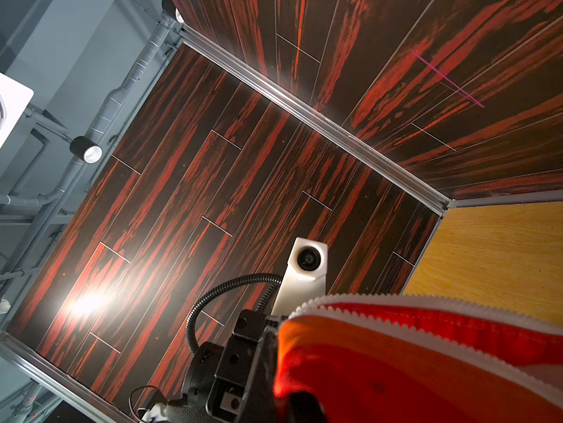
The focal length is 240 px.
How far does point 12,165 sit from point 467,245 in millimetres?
2979

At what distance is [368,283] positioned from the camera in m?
0.748

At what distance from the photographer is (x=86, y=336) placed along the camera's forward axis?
2.317 feet

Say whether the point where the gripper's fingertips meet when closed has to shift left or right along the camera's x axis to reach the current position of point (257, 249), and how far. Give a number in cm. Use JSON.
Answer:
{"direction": "left", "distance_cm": 7.2}

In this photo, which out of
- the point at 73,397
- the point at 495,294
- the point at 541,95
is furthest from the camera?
the point at 73,397

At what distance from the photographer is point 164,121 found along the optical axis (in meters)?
0.742

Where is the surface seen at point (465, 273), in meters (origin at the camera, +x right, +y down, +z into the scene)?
(0.396, 0.124, 0.518)

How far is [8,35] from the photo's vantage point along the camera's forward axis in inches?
61.86

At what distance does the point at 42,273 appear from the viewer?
710 mm

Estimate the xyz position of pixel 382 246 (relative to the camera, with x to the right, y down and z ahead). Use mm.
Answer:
(319, 104, 754)

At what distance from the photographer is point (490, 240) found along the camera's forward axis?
504mm

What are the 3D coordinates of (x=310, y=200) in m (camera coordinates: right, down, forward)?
(0.092, -0.034, 0.750)

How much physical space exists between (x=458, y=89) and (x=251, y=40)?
471 mm

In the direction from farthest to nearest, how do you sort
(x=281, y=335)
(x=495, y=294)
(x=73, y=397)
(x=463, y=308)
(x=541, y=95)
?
(x=73, y=397) > (x=495, y=294) > (x=541, y=95) > (x=463, y=308) > (x=281, y=335)

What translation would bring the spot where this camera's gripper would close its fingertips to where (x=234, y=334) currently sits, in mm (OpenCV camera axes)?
(-35, 41, 92)

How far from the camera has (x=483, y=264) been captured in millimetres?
488

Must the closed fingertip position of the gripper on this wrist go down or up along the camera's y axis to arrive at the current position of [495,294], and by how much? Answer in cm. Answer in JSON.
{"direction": "down", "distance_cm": 9.1}

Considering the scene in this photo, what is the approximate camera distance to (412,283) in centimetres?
65.1

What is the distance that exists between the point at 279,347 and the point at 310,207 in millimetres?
672

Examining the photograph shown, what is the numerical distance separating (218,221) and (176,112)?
0.354 m

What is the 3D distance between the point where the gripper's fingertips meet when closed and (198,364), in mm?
189

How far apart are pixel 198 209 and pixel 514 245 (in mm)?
755

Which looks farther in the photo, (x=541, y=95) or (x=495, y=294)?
(x=495, y=294)

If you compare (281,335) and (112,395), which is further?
(112,395)

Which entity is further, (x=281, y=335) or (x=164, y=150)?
(x=164, y=150)

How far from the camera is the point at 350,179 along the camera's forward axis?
2.489 feet

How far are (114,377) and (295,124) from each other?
915 mm
